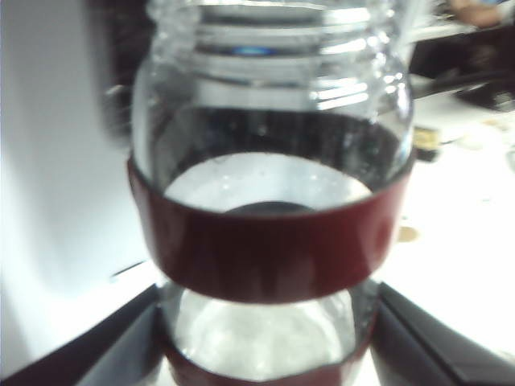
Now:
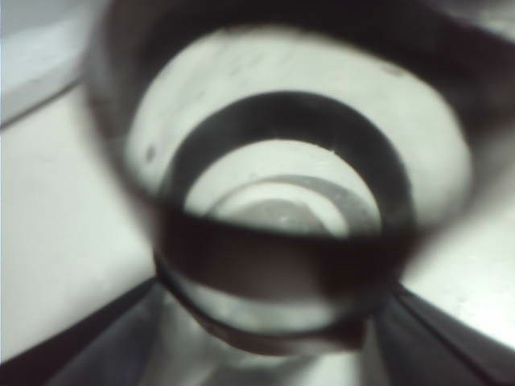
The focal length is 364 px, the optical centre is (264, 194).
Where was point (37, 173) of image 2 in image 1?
out of view
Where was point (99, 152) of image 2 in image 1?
out of view
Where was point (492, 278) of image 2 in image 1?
out of view
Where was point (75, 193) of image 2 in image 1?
out of view
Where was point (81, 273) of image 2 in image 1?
out of view
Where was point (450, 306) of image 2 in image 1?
out of view
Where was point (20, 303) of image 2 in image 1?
out of view
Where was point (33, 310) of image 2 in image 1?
out of view
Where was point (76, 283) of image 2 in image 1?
out of view
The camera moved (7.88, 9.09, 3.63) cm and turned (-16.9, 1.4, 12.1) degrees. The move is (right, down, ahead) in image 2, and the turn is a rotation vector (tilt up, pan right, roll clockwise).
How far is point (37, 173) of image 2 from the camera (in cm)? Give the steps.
In image 1: out of view, so can't triangulate
Depth ≈ 18.8 cm
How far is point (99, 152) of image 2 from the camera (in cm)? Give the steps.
In image 1: out of view, so can't triangulate
Depth ≈ 19.5 cm
